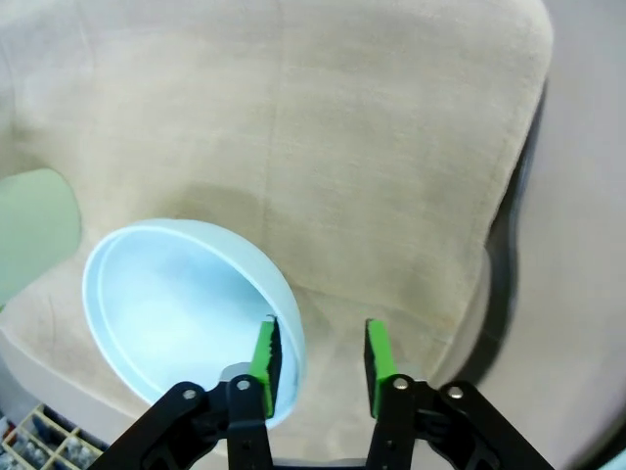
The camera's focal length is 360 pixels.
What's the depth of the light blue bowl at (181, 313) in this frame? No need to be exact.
Somewhere near 17 cm.

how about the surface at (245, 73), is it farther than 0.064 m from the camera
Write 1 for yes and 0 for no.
1

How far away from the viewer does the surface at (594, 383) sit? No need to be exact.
Approximately 15 cm.

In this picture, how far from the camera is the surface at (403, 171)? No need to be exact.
Somewhere near 15 cm.

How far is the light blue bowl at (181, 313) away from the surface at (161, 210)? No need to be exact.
Somewhere around 6 cm.

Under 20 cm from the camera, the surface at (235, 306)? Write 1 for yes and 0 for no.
1

